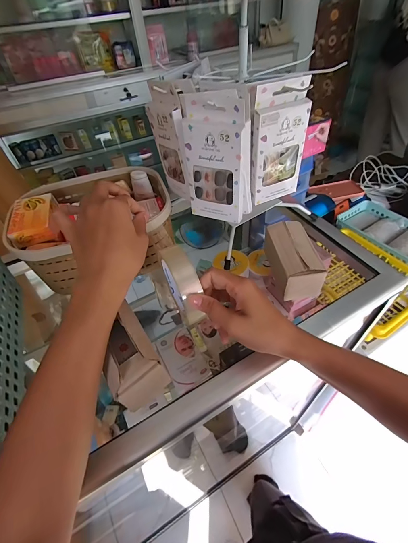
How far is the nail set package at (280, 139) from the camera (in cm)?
33.3
